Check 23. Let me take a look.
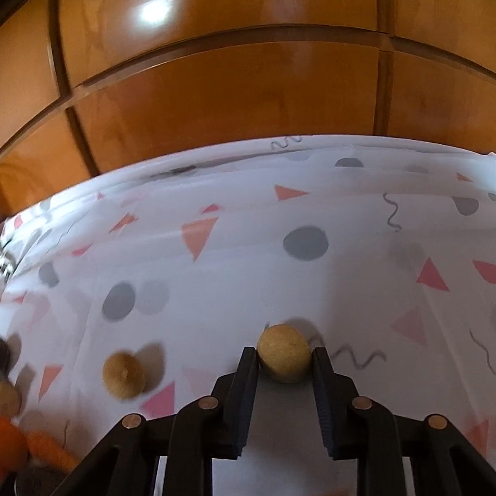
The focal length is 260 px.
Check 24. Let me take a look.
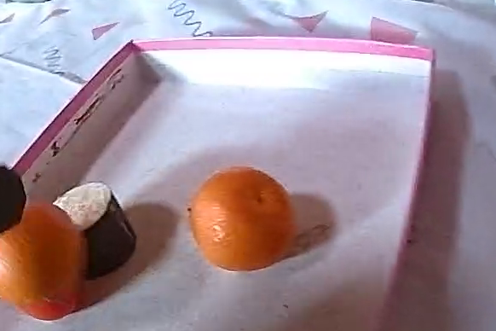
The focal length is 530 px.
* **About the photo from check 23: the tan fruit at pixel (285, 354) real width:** 2.5 cm
